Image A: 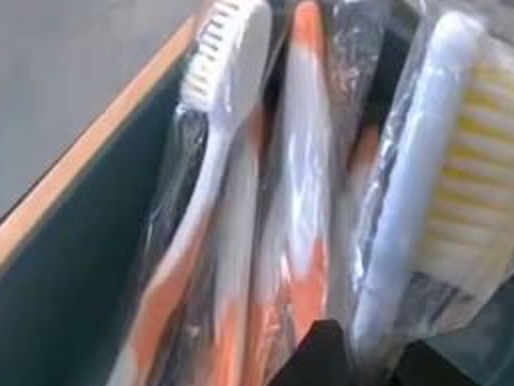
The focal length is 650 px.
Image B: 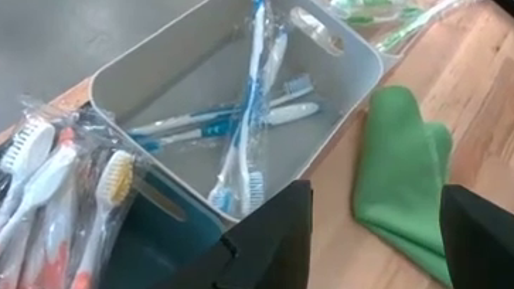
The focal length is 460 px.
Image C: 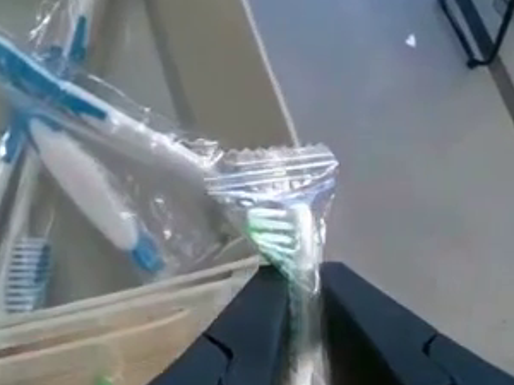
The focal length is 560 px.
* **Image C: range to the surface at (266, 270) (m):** 0.10
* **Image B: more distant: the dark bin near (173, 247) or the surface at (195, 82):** surface at (195, 82)
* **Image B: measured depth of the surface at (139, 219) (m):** 0.31
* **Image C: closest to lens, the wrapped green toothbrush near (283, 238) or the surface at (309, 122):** wrapped green toothbrush near (283, 238)
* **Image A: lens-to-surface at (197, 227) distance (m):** 0.17
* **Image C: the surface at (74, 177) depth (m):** 0.18
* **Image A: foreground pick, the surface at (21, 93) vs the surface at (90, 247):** surface at (90, 247)
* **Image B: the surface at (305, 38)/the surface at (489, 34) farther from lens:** surface at (489, 34)
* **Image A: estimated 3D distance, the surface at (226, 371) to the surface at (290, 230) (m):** 0.04
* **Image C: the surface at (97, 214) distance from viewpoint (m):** 0.18
